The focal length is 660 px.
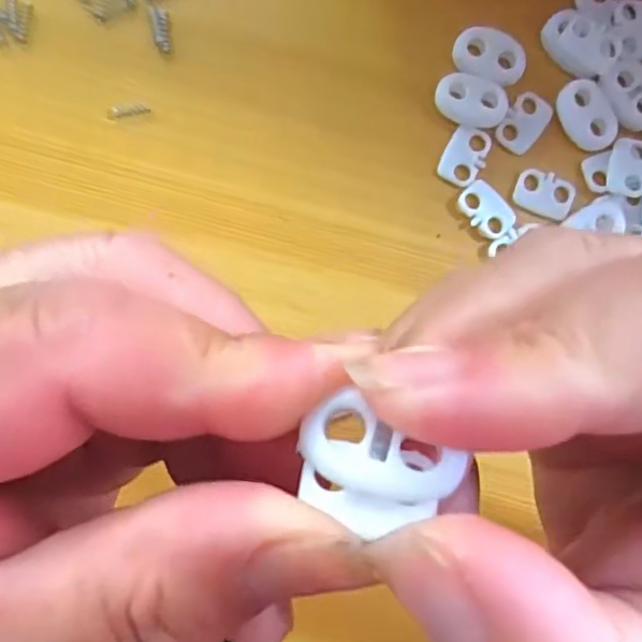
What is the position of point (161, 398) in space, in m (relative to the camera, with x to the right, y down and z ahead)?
(-0.019, 0.009, 0.079)

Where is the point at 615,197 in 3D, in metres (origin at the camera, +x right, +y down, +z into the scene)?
(0.092, -0.039, 0.204)

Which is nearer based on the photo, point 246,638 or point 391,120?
point 246,638

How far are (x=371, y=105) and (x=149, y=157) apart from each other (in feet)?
0.23

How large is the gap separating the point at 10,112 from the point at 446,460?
0.18 meters

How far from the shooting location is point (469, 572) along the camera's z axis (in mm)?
74

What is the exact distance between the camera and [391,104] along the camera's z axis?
206mm

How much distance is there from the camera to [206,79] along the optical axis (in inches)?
8.02

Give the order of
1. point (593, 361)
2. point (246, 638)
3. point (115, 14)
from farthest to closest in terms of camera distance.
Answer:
point (115, 14), point (246, 638), point (593, 361)

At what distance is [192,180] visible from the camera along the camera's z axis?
20.5 cm

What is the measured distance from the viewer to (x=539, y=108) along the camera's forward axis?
20.4cm

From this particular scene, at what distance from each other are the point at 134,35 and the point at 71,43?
20mm

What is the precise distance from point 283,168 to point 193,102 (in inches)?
1.34

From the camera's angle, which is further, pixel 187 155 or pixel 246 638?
pixel 187 155

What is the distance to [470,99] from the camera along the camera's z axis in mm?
200

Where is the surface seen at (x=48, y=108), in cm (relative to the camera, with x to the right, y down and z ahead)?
(-8.4, -6.6, 20.4)

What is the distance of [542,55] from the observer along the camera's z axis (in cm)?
20.4

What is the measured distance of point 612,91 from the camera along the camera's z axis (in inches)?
7.90

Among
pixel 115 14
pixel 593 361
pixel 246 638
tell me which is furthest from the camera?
pixel 115 14

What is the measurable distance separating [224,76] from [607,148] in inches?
4.75

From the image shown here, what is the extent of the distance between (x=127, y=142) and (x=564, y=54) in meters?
0.14

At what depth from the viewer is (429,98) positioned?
204mm

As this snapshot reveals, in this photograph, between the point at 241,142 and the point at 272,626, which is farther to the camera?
the point at 241,142
